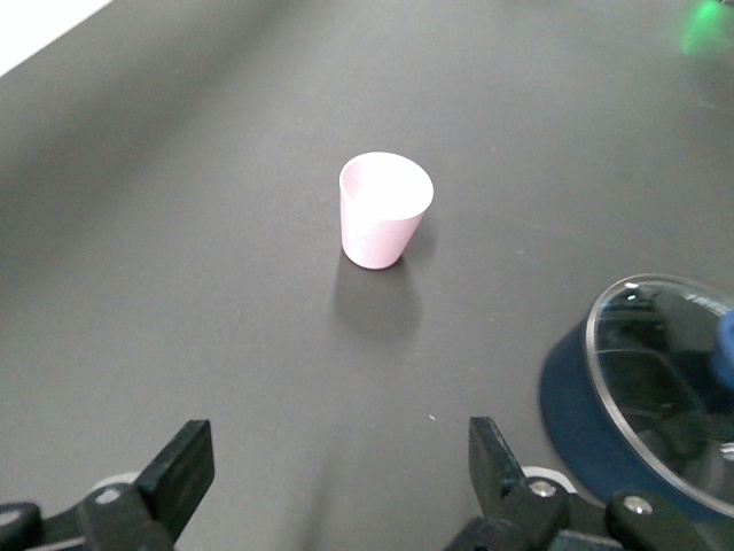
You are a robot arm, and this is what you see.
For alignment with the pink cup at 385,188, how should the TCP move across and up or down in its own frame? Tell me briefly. You'd move 2.3 cm to the right and 12.2 cm up.
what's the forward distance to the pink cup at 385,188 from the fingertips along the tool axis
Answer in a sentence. Counting only the direction the gripper points, the pink cup at 385,188 is ahead of the jaw tips by 23.9 cm.
